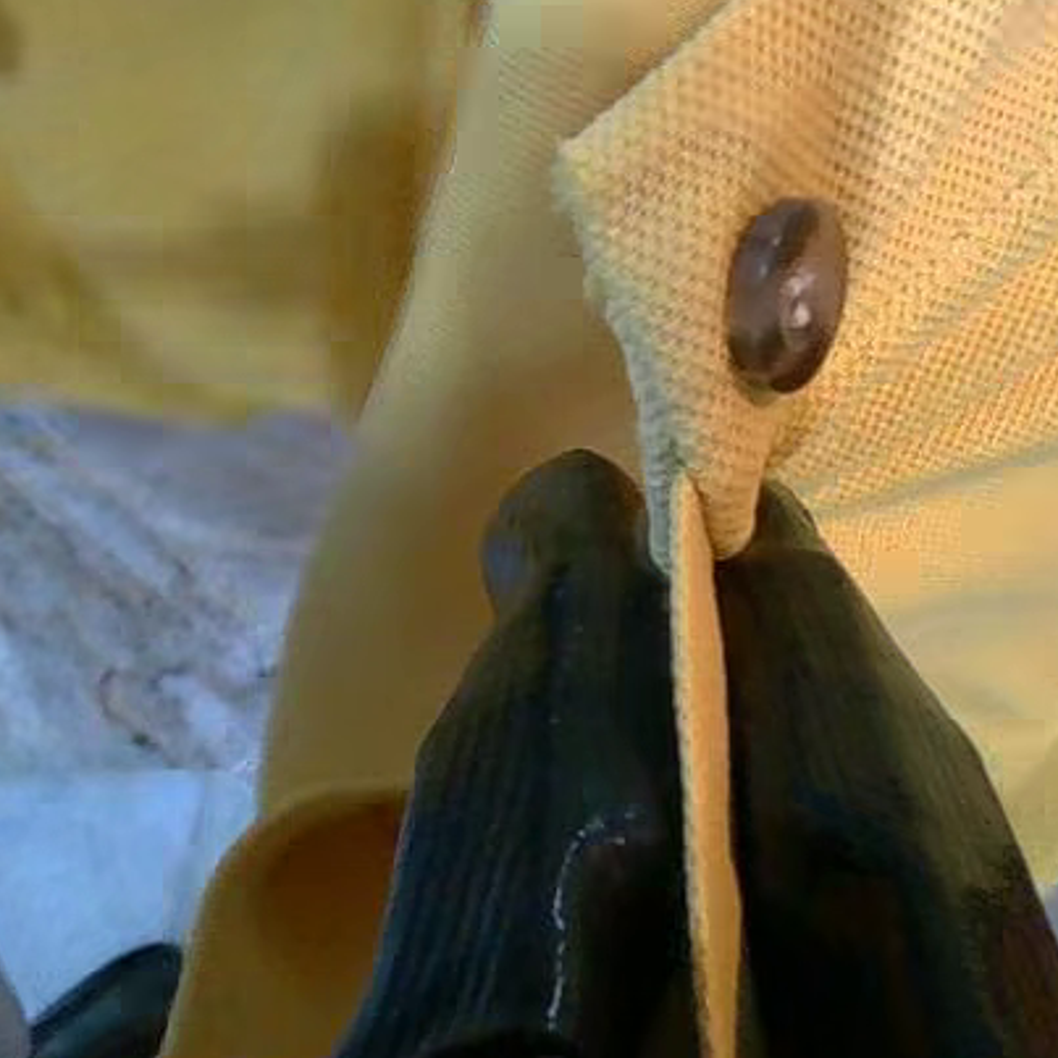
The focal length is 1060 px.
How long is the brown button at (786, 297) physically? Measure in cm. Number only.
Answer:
1.2
